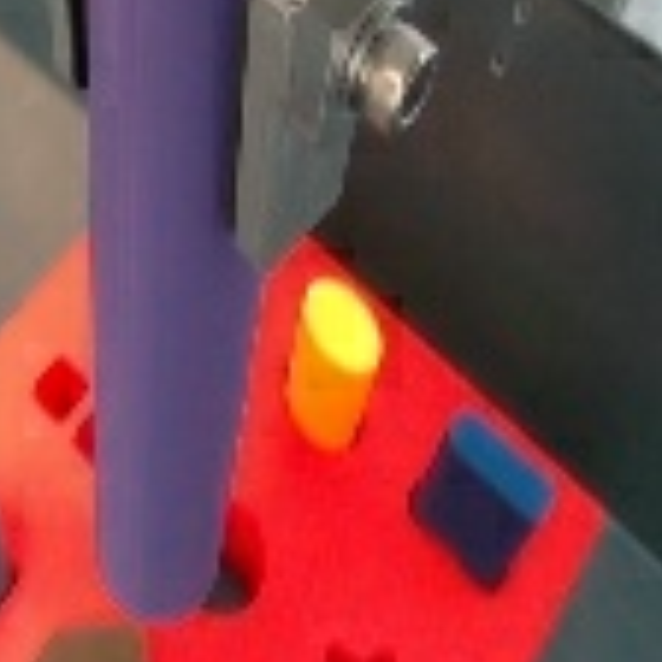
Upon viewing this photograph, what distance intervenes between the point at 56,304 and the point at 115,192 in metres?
0.264

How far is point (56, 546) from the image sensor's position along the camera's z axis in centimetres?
35.3

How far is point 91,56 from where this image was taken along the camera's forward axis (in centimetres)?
13.5

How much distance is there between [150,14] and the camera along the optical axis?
0.395ft

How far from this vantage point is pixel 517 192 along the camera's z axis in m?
0.420

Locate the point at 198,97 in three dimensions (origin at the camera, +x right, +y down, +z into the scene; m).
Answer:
(-0.019, -0.025, 0.128)

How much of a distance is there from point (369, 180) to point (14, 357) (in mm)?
185

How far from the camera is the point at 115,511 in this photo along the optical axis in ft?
0.671

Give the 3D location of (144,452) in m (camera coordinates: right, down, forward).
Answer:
(-0.038, 0.018, 0.184)

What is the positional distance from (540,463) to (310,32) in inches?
12.51

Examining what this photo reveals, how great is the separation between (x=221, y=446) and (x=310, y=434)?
19.4 cm

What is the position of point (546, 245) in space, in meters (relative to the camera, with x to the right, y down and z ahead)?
(0.090, -0.028, 0.422)

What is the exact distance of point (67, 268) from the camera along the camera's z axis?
1.319 ft

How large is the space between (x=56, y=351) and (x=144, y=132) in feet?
0.881

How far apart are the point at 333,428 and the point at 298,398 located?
0.056 ft

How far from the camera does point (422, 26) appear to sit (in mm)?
414

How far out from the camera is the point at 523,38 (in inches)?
15.51

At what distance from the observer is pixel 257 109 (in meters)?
0.122
